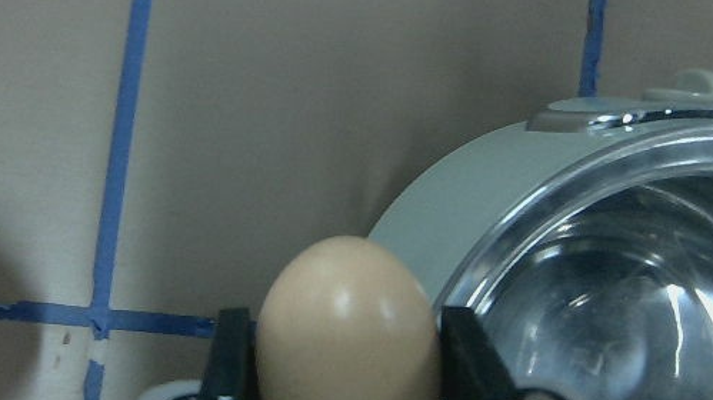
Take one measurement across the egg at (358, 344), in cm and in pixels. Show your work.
True span ≈ 4.1 cm
Edge pixels: (256, 344), (439, 344)
Span in pixels = 439 - 256 = 183 px
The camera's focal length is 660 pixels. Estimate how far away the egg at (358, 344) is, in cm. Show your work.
Distance = focal length * true span / span in pixels = 660 * 4.1 / 183 = 14.8 cm
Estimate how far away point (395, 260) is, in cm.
16.1
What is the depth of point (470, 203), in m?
0.24
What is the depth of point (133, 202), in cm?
33.3
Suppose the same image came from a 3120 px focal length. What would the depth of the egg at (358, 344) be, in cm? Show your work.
Distance = focal length * true span / span in pixels = 3120 * 4.1 / 183 = 69.9 cm
